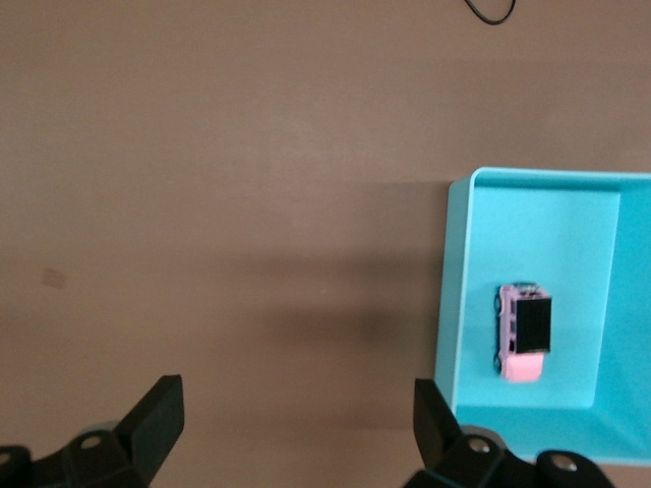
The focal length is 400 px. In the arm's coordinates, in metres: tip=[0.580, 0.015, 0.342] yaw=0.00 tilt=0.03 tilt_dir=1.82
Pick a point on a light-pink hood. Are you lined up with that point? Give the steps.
Light-pink hood: pixel (524, 369)
Where the gripper would land: (319, 268)
Error right in the picture ≈ 0.253 m
Error up in the picture ≈ -0.125 m
Picture right, in the arm's axes = (cos(yaw), sin(yaw)) = (cos(0.00), sin(0.00)) = (1.000, 0.000)
Picture up, in the arm's axes = (-sin(yaw), cos(yaw)) = (0.000, 1.000)
Move = error right · picture right + error up · picture up = 0.253 · (1.000, 0.000) + (-0.125) · (0.000, 1.000) = (0.253, -0.125) m
Goal = tip + move = (0.580, 0.015) + (0.253, -0.125) = (0.833, -0.110) m
Distance to move = √(0.253² + (-0.125)²) = 0.282 m
Lined up (within 0.02 m)? 0.282 ≥ 0.02, so no
